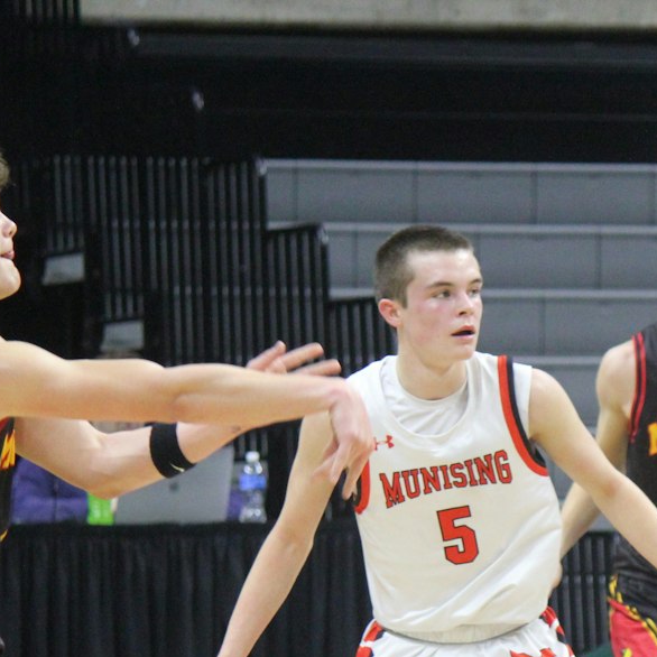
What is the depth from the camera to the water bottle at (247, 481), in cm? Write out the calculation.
Edge pixels: (250, 448), (249, 523)
Actual size across the line of sight ≈ 30.2 cm
Apparent size = √((250 − 249)² + (523 − 448)²) = 75 px
Focal length ≈ 4600 px
Depth = focal length × actual size / apparent size = 4600 × 30.2 / 75 = 1852.3 cm
